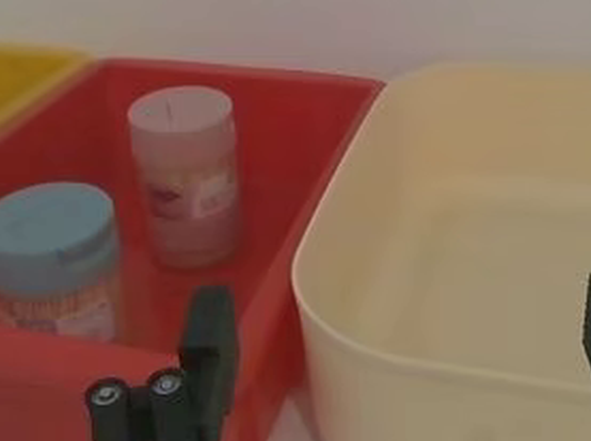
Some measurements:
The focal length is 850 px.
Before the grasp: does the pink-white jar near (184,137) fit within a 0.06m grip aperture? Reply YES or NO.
YES.
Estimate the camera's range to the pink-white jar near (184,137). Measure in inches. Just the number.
15.2
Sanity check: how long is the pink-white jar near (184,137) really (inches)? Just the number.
3.4
